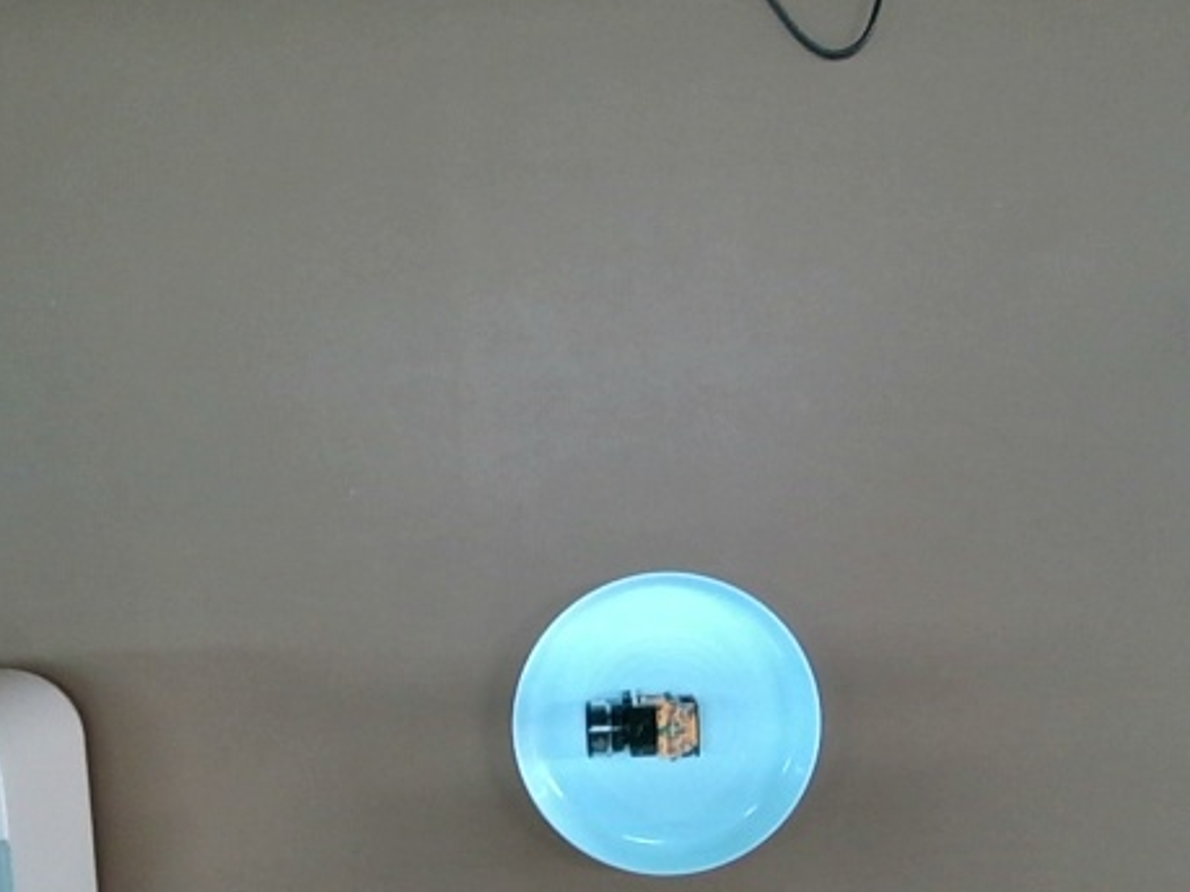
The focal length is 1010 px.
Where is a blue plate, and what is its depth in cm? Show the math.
Location: (690, 636)
Endpoints: (514, 723), (820, 723)
Size in pixels = 820 - 514 = 306 px
Real size ≈ 18.5 cm
Depth = focal length × real size / size in pixels = 1010 × 18.5 / 306 = 61.1 cm
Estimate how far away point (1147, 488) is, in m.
0.618
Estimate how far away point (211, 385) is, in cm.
60.4
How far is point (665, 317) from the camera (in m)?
0.606
